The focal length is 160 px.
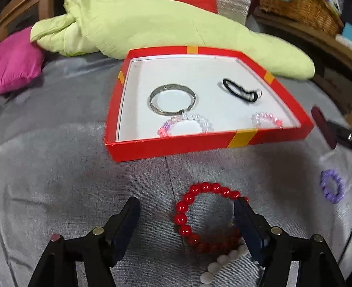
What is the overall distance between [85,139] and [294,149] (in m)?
0.27

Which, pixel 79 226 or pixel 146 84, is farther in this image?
pixel 146 84

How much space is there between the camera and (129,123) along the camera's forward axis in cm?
18.4

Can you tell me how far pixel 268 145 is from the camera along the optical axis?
16.8 centimetres

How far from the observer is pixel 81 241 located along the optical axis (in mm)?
61

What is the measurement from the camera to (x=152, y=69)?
274 mm

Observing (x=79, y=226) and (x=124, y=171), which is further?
(x=124, y=171)

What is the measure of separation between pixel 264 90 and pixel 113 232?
301 mm

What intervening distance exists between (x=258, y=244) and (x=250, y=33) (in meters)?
0.46

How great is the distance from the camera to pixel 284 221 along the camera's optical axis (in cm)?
10.8

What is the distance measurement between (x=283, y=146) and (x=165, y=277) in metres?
0.20

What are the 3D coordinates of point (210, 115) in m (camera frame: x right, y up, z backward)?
(0.042, 0.035, -0.192)

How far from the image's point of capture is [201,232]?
0.11 m

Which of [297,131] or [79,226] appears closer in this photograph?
[79,226]

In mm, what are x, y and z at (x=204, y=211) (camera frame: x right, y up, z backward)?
(23, -55, -119)

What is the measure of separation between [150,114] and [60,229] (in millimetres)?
162

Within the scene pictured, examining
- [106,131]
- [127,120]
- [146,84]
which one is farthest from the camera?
[146,84]

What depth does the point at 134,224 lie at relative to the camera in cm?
9.3

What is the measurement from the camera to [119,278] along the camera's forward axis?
79 mm

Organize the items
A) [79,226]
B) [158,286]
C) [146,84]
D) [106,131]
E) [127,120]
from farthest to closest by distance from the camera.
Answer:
[146,84] > [127,120] > [106,131] > [79,226] > [158,286]

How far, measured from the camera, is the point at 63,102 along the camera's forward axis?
223 millimetres

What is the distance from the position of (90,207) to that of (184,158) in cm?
10.0

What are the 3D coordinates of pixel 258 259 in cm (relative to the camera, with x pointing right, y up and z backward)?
(4.3, -6.1, -5.8)
